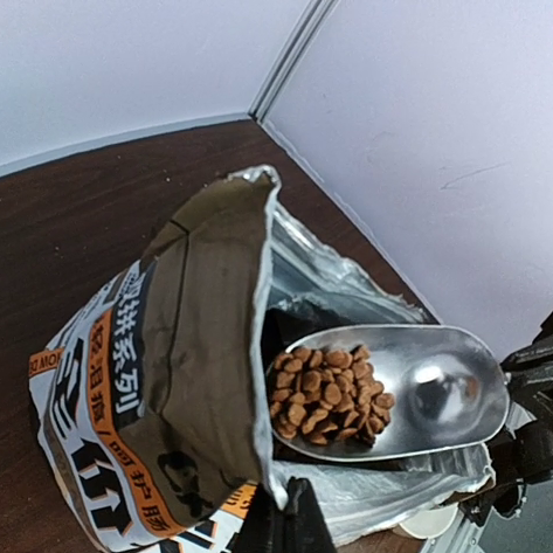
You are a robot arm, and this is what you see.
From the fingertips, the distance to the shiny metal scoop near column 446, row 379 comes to 119 millimeters.
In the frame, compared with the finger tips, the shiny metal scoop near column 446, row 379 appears higher.
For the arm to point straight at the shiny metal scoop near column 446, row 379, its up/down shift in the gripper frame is 27 millimeters down.
